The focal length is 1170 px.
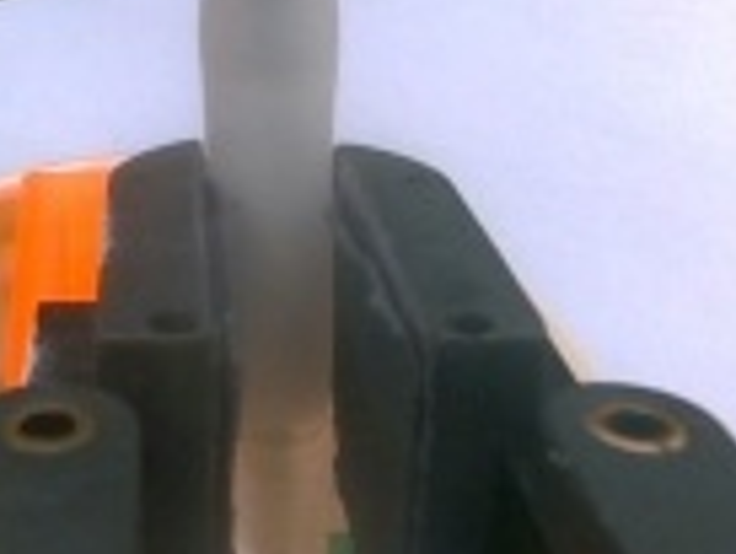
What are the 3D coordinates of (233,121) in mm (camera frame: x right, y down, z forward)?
(-9, -11, 80)

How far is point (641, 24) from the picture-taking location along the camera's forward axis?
379 mm

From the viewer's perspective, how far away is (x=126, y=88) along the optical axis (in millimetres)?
355

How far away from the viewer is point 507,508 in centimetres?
7.6

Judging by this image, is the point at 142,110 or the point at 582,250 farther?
the point at 142,110

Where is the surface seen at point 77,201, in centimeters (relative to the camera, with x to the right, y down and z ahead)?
(-3.5, -0.9, 13.8)

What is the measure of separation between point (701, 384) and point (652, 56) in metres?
0.139

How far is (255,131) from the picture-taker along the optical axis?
0.080 meters

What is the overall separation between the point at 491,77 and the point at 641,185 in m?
0.065

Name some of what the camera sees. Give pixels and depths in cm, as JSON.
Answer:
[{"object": "frosted pen", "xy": [265, 67], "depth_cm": 7.9}]

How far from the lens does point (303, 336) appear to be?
92 mm

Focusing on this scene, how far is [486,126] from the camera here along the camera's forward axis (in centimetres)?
33.5

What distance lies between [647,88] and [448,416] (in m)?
0.291

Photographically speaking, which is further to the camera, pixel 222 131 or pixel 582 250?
pixel 582 250

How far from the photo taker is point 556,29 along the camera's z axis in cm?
37.9

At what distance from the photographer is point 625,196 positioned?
308 millimetres

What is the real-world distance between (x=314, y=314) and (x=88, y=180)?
0.194 ft

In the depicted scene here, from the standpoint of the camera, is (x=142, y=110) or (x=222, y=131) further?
(x=142, y=110)
